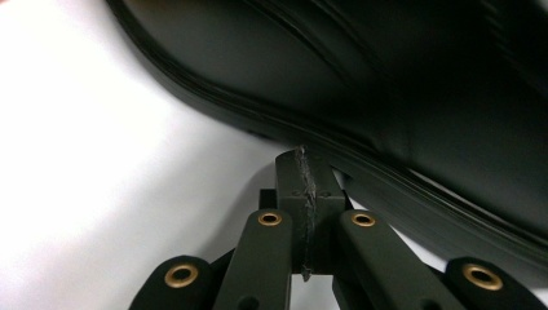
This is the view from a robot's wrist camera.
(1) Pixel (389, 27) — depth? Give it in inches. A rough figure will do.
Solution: 3 inches.
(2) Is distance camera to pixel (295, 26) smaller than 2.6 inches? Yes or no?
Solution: No.
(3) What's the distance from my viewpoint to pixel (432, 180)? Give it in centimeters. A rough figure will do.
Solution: 9 centimeters.
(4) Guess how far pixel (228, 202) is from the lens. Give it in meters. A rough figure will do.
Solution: 0.12 meters.
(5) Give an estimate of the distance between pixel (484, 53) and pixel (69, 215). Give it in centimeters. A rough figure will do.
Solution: 16 centimeters.
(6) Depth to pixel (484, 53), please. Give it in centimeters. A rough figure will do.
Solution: 7 centimeters.
